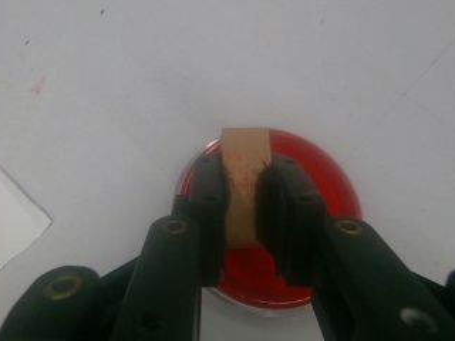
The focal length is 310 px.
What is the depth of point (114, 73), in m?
0.17
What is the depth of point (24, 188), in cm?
13.7
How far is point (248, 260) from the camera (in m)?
0.11
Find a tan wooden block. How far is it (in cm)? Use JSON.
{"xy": [245, 171], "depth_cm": 9.5}
